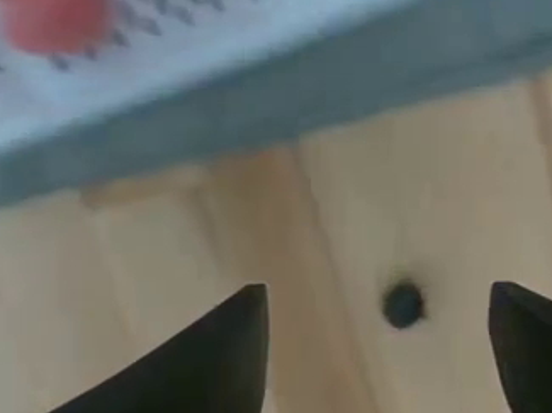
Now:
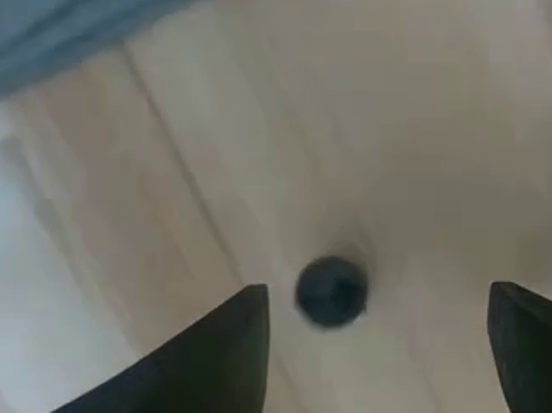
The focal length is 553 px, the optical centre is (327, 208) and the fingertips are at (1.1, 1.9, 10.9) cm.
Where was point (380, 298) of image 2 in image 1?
[435, 305]
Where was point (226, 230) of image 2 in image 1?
[337, 256]
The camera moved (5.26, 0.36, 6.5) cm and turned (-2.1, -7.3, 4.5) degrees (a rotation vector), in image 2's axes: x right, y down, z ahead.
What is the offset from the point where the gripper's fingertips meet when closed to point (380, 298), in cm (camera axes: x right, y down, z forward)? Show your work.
Same point in image 1: (435, 305)
Lens distortion: small
With the camera's turn undone = (435, 305) rotated by (2.1, 7.3, -4.5) degrees = (516, 275)
Parallax in x = 516 - 380 = 136 px
Pixels from centre = 516 - 327 = 189 px
Depth = (focal length * move right - pixels from centre * move ahead) / parallax = (553 * 5.26 - 189 * 6.5) / 136 = (2908.78 - 1228.5) / 136 = 1680.28 / 136 = 12.4 cm
Right of the camera = (x - centre x) * depth / focal length = (380 - 327) * 12.4 / 553 = 1.2 cm
Down from the camera = (y - centre y) * depth / focal length = (298 - 208) * 12.4 / 553 = 2.0 cm
Offset = (right, down, depth) - fingertips = (1.2, 2.0, 12.4) - (1.1, 1.9, 10.9) = (0.1, 0.1, 1.5) cm
Would closing now pinch that exact spot? maybe
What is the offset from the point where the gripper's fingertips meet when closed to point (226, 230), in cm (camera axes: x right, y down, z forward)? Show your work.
Same point in image 1: (337, 256)
Lens distortion: small
With the camera's turn undone = (337, 256) rotated by (2.1, 7.3, -4.5) degrees = (411, 232)
Parallax in x = 411 - 226 = 185 px
Pixels from centre = 411 - 327 = 84 px
Depth = (focal length * move right - pixels from centre * move ahead) / parallax = (553 * 5.26 - 84 * 6.5) / 185 = (2908.78 - 546) / 185 = 2362.78 / 185 = 12.8 cm
Right of the camera = (x - centre x) * depth / focal length = (226 - 327) * 12.8 / 553 = -2.3 cm
Down from the camera = (y - centre y) * depth / focal length = (230 - 208) * 12.8 / 553 = 0.5 cm
Offset = (right, down, depth) - fingertips = (-2.3, 0.5, 12.8) - (1.1, 1.9, 10.9) = (-3.4, -1.4, 1.9) cm
Would closing now pinch that exact spot? no
